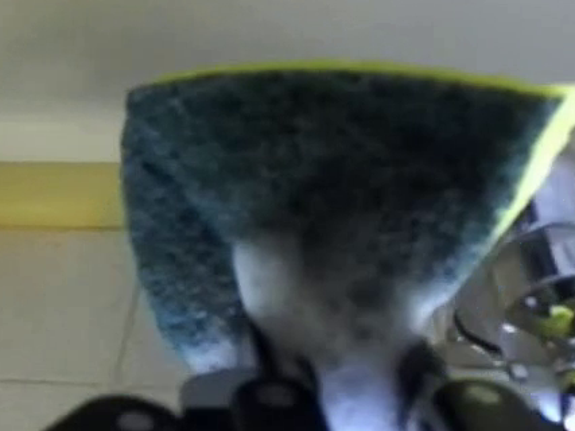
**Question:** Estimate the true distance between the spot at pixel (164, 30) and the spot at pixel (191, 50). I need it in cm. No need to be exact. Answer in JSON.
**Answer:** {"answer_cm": 2}

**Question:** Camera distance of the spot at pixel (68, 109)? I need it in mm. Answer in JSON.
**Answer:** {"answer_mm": 410}

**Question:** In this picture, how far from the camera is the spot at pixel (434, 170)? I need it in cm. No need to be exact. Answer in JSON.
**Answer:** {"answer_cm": 15}

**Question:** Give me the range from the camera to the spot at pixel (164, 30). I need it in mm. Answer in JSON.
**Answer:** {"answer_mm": 457}

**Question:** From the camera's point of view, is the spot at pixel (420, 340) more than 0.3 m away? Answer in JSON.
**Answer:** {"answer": false}

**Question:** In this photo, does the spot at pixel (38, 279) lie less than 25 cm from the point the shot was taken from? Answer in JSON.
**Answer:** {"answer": false}

